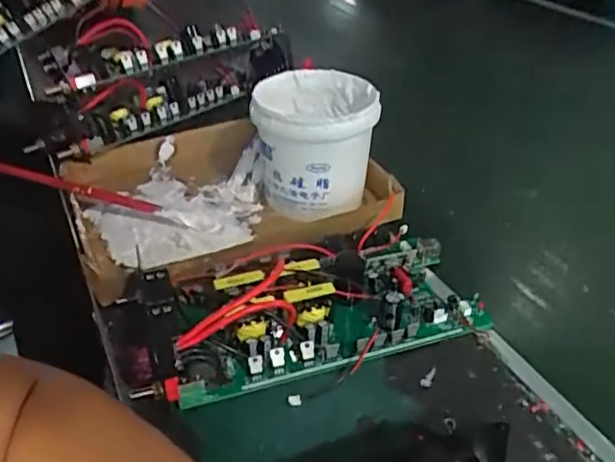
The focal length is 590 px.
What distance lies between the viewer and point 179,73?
2.473 ft

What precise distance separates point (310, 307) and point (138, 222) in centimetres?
23.4

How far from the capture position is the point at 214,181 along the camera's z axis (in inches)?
26.07

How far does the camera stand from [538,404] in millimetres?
425

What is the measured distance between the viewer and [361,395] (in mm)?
429

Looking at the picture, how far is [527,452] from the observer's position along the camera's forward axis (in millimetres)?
388

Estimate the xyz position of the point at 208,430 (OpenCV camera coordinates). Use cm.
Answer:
(-6.9, 13.8, 40.6)

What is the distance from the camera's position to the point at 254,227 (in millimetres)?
604

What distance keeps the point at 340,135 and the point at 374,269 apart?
131 millimetres

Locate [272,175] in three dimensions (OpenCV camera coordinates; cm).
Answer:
(-3.6, -5.6, 59.3)

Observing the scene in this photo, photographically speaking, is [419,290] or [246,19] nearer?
[419,290]

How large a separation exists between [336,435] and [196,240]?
0.24 m

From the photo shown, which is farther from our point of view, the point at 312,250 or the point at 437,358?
the point at 312,250

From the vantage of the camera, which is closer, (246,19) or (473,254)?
(246,19)

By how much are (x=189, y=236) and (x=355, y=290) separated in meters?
0.18

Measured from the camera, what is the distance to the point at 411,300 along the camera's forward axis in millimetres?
503

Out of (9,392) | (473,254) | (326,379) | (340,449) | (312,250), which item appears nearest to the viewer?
(9,392)

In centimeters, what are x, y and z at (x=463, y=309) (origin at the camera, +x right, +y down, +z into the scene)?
(13.1, 6.6, 49.0)

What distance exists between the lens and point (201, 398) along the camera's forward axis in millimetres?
422

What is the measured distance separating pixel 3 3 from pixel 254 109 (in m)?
0.44

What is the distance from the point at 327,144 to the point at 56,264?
23.53 inches

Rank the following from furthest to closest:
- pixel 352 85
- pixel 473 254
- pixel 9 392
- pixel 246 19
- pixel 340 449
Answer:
1. pixel 473 254
2. pixel 246 19
3. pixel 352 85
4. pixel 340 449
5. pixel 9 392

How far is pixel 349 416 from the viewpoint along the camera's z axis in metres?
0.41
